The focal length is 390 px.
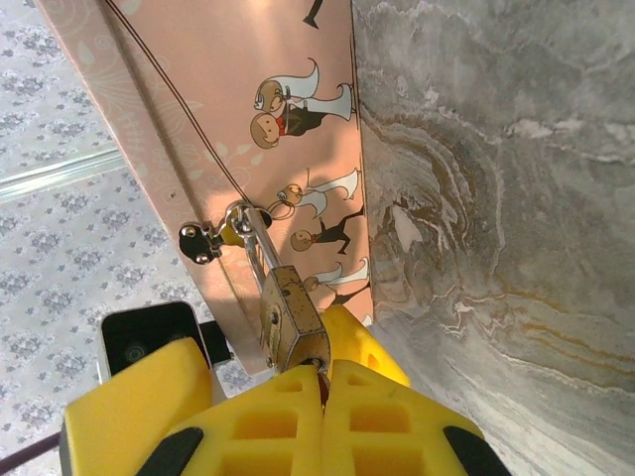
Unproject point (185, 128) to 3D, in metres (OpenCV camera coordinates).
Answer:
(-0.043, -0.036, 0.125)

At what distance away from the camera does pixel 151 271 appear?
703 mm

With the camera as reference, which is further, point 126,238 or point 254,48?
point 126,238

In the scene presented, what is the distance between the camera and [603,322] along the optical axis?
69 millimetres

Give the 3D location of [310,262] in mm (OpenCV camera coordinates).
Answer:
(-4, 11, 183)

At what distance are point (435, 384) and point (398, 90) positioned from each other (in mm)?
127

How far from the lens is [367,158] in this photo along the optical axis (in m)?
0.158

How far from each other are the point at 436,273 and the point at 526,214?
5.5 cm

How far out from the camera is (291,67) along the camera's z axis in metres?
0.128

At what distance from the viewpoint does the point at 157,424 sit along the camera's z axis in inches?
3.27

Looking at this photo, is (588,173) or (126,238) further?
(126,238)

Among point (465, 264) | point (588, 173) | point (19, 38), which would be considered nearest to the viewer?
point (588, 173)

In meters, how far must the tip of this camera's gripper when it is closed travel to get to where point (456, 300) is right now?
0.055

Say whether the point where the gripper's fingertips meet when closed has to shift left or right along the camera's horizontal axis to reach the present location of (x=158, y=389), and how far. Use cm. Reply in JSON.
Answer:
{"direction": "left", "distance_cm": 3.7}

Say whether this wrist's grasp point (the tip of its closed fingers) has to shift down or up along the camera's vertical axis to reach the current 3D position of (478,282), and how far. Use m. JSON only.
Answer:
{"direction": "up", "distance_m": 0.023}

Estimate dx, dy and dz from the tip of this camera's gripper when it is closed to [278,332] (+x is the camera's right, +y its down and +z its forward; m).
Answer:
(-0.012, -0.010, 0.010)

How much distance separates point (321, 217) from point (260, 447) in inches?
4.77

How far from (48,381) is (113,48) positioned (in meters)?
0.728

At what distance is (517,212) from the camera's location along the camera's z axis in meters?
0.082

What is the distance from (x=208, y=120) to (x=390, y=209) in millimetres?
74

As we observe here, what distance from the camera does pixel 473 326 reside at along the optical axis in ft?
0.388

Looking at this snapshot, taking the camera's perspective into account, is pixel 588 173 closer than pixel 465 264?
Yes

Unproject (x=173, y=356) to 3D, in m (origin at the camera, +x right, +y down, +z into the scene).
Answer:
(-0.035, 0.028, 0.092)

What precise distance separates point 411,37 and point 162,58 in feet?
0.231

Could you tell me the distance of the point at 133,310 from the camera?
17.6cm

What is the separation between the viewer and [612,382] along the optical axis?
0.235 ft

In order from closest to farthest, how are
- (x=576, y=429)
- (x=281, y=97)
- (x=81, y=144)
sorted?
(x=576, y=429)
(x=281, y=97)
(x=81, y=144)
